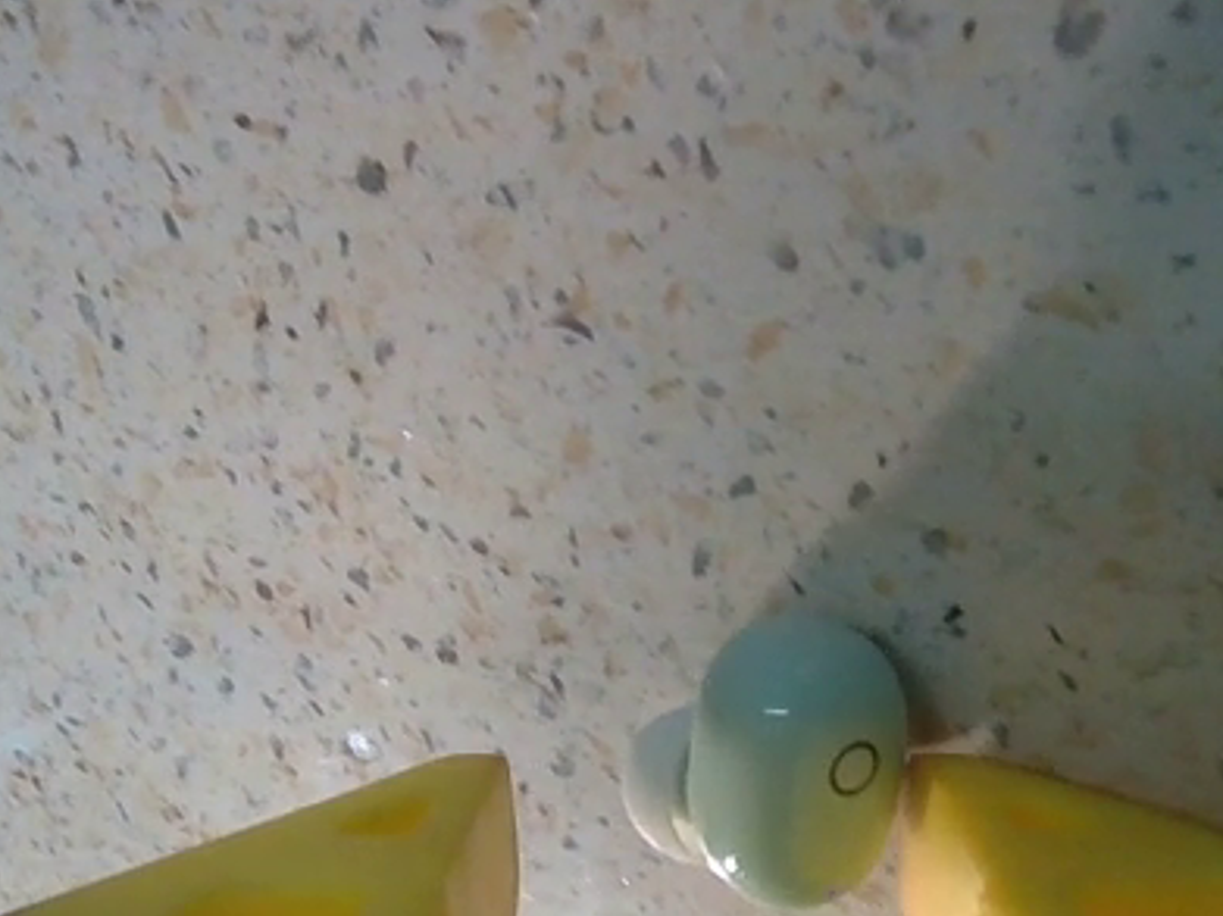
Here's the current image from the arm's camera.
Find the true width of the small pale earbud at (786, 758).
1.7 centimetres
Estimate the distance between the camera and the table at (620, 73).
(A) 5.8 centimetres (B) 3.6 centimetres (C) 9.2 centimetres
(C) 9.2 centimetres
